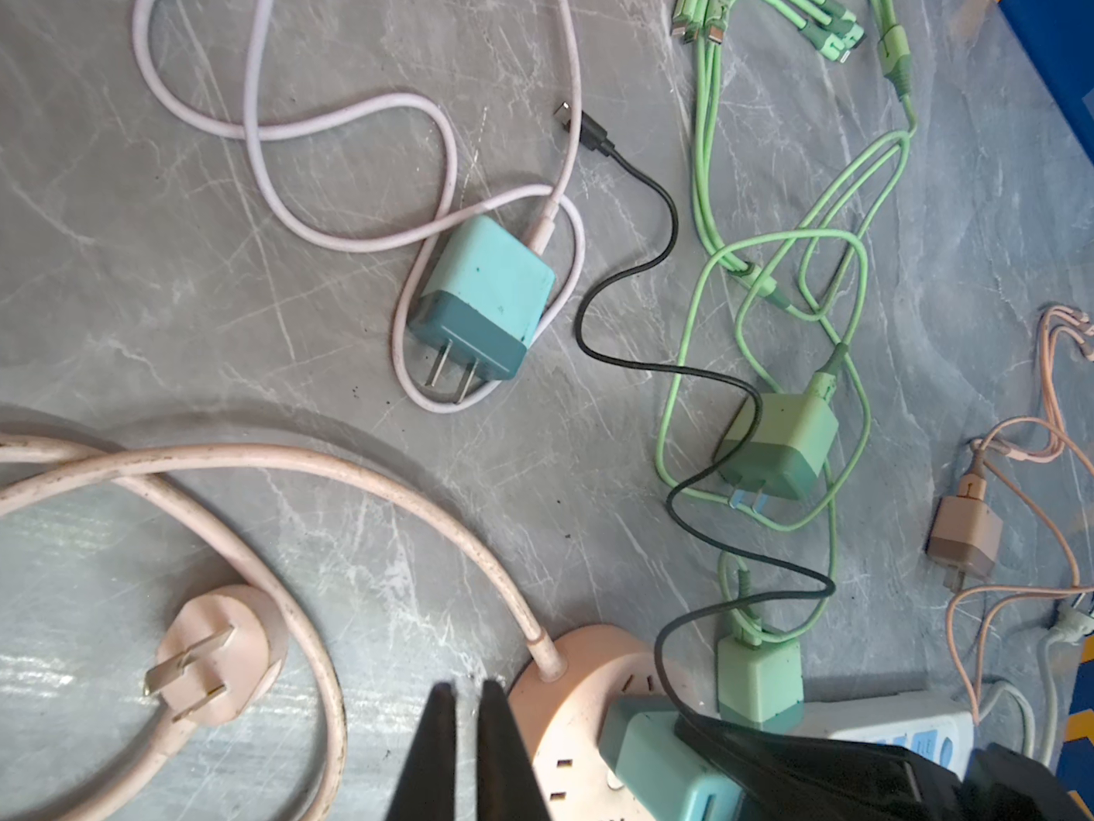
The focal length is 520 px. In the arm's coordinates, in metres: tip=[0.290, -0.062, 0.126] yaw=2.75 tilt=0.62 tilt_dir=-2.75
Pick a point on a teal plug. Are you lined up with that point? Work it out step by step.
Teal plug: pixel (483, 298)
Where the gripper would land if lowered vertically: (336, 544)
Gap right in the image ≈ 0.047 m
Gap up in the image ≈ 0.084 m
Image right, in the arm's axes = (cos(yaw), sin(yaw)) = (cos(2.75), sin(2.75)) = (-0.924, 0.382)
Image up, in the arm's axes = (-sin(yaw), cos(yaw)) = (-0.382, -0.924)
Move = gap right · image right + gap up · image up = 0.047 · (-0.924, 0.382) + 0.084 · (-0.382, -0.924) = (-0.076, -0.060) m
Target = tip + move = (0.290, -0.062) + (-0.076, -0.060) = (0.214, -0.122) m
Distance to move = √((-0.076)² + (-0.060)²) = 0.097 m
Lined up (within 0.02 m)? 0.097 ≥ 0.02, so no
